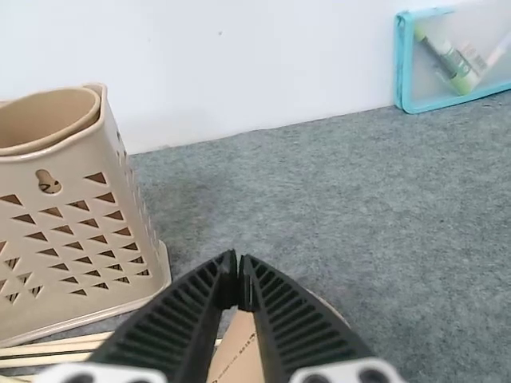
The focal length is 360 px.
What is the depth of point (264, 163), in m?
0.437
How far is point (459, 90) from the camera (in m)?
0.508
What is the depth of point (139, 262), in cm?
28.8
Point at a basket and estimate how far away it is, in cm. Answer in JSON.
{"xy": [71, 239], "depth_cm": 24.8}
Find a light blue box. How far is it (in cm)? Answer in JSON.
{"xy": [454, 56], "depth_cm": 48.5}
